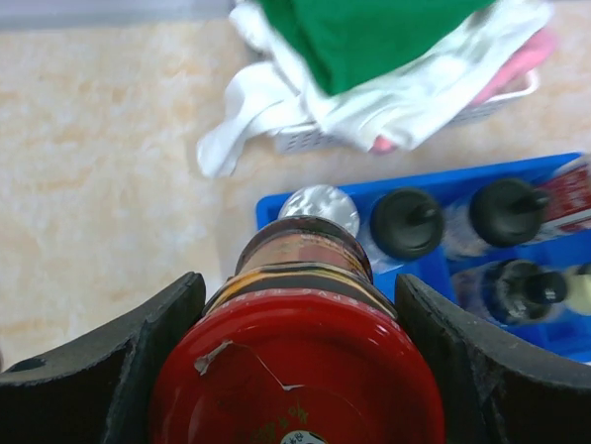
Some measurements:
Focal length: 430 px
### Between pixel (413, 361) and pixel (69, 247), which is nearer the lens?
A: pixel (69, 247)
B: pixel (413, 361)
B

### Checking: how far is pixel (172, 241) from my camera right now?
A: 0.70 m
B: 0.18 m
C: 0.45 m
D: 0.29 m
C

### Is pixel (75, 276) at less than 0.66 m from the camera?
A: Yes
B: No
A

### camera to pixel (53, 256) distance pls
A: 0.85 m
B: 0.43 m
B

